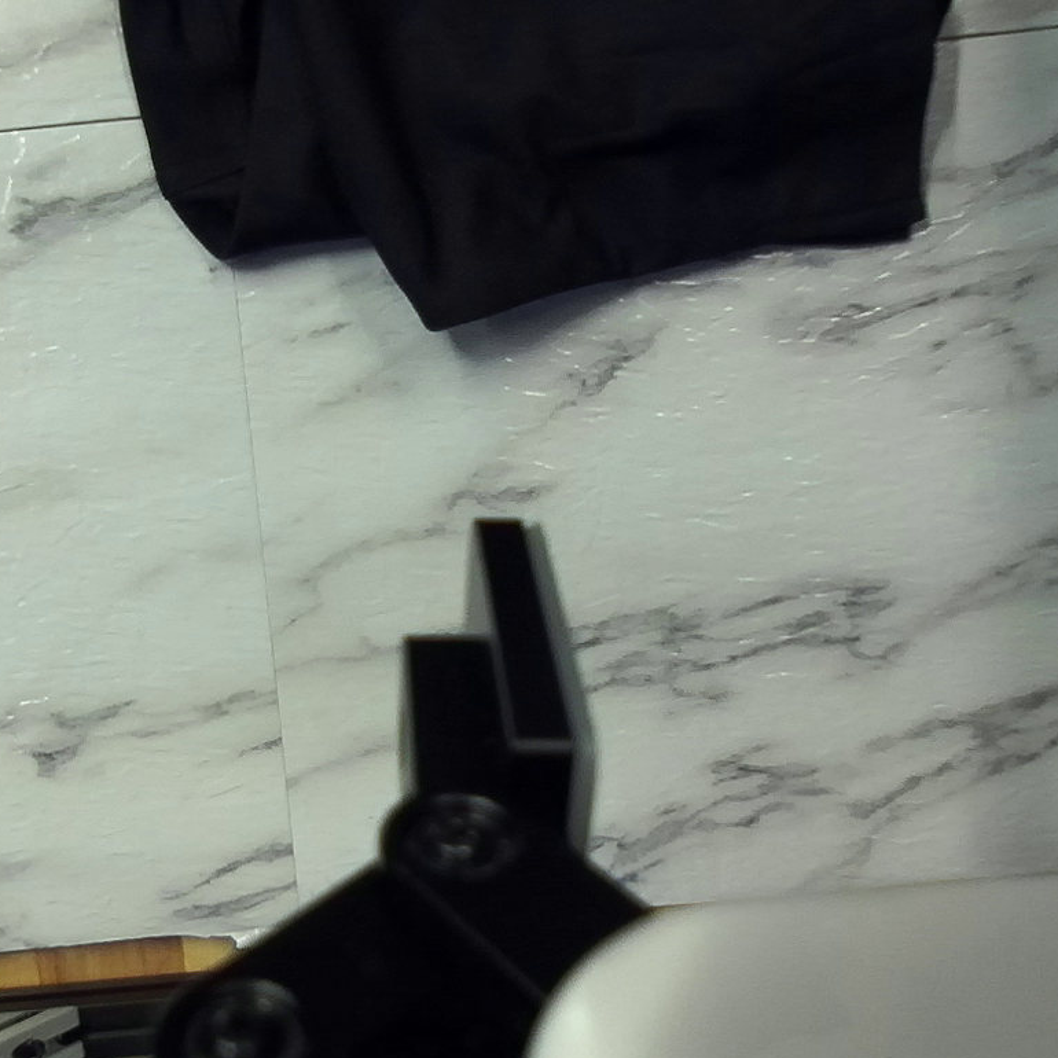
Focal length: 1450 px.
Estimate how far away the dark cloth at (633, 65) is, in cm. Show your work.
Physical size: about 24.7 cm
Edges: (131, 65), (930, 65)
Apparent size = 930 - 131 = 799 px
Distance from the camera = focal length * physical size / apparent size = 1450 * 24.7 / 799 = 44.8 cm
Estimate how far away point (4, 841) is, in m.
0.491
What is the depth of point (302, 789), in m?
0.489
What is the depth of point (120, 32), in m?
0.450
